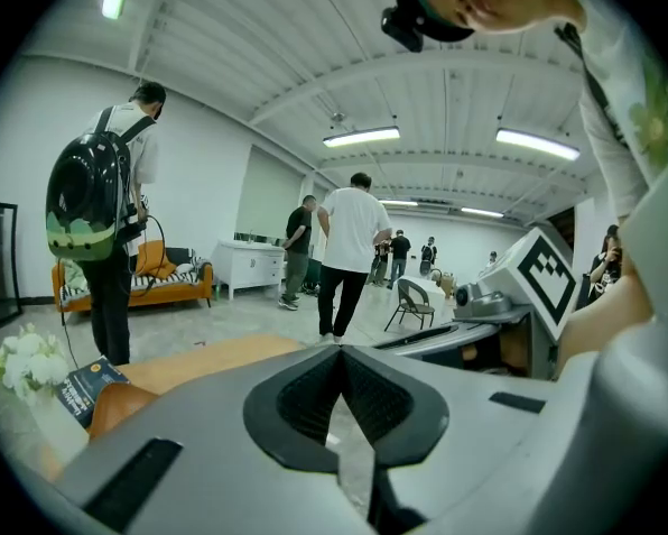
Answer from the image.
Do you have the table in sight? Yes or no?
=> Yes.
